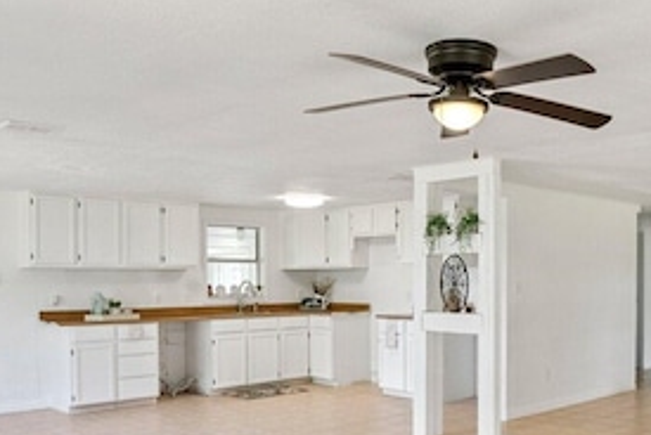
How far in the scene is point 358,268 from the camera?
9.72 metres

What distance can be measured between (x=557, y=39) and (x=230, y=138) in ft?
8.41

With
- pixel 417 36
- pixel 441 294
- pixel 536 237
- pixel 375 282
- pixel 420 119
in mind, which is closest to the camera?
pixel 417 36

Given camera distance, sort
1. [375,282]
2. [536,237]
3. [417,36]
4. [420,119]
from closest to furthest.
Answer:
[417,36]
[420,119]
[536,237]
[375,282]

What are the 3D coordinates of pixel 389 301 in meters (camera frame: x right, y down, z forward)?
(0.84, 1.09, 9.46)

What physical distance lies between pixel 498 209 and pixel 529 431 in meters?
2.09

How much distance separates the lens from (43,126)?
464 centimetres

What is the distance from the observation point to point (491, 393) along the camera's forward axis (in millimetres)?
5367

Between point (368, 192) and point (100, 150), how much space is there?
3177 mm

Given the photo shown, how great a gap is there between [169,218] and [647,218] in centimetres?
652

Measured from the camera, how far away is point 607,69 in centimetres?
312

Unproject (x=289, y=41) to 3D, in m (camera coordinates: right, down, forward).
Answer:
(-0.12, -0.65, 2.94)

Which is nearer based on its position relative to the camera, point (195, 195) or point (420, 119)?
point (420, 119)

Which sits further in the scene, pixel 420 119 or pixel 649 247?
pixel 649 247

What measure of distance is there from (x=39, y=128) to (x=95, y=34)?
193cm

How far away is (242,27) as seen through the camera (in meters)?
2.81

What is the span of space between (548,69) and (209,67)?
4.83 feet

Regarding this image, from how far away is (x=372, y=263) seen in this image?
9.72 metres

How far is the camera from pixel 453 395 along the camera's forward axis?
7.87m

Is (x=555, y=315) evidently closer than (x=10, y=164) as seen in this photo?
No

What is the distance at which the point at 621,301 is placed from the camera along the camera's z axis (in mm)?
8281

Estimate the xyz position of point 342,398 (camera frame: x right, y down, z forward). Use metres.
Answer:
(0.20, 2.04, 8.24)

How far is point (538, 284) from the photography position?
7.20m
